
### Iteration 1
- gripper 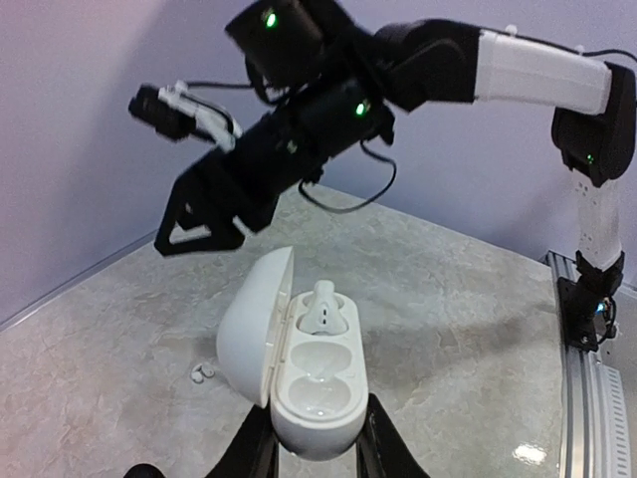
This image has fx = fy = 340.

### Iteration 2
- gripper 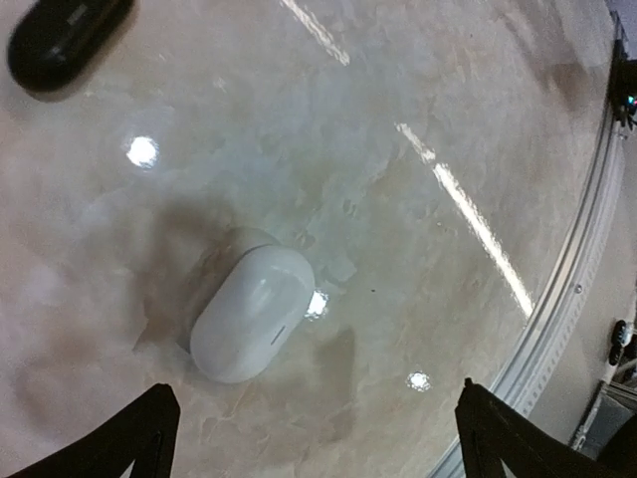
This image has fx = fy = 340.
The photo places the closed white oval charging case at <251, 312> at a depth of 141 millimetres.
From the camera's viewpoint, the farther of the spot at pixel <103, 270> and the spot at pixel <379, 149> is the spot at pixel <379, 149>.
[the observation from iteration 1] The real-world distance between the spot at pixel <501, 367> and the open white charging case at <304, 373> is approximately 430 millimetres.
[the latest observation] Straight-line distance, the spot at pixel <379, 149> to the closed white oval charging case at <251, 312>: 107 millimetres.
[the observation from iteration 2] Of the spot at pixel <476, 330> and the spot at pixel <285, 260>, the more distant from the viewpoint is the spot at pixel <476, 330>.
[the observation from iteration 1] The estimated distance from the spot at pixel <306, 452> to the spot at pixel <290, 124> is 197 millimetres.
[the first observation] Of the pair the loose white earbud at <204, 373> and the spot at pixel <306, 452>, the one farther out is the loose white earbud at <204, 373>.
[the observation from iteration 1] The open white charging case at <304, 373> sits 80 millimetres from the camera.
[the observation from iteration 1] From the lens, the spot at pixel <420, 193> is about 782 millimetres away.
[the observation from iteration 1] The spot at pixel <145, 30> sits 432 millimetres from the camera.
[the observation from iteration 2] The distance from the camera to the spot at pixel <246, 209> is 151 millimetres.
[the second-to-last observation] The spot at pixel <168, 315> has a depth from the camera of 425 millimetres.
